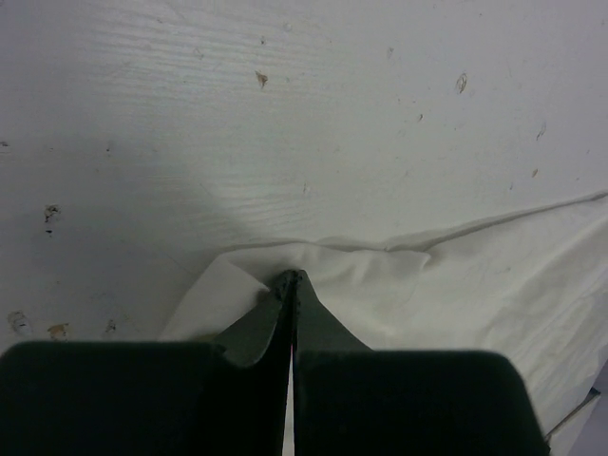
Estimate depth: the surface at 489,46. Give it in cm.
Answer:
16.4 cm.
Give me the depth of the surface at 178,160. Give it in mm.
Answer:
109 mm.
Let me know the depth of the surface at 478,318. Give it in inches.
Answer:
11.0 in.
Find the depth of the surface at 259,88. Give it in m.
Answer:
0.114 m.
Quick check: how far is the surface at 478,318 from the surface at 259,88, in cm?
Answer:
24.4 cm.
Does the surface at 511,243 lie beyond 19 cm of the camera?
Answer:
Yep.
